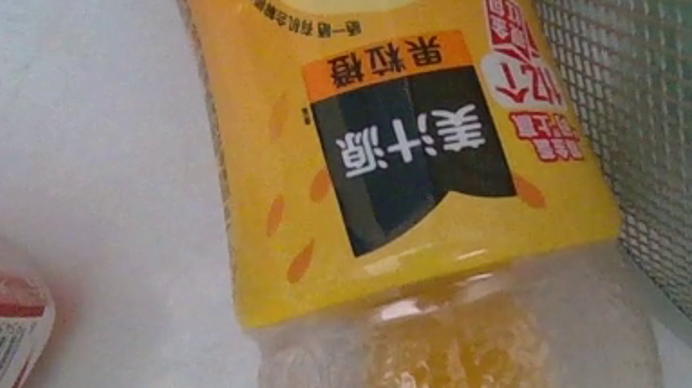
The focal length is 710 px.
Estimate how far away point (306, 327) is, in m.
0.093
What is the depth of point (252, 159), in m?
0.096
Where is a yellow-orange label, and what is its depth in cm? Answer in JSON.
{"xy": [394, 125], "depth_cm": 8.9}
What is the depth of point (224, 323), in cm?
14.6
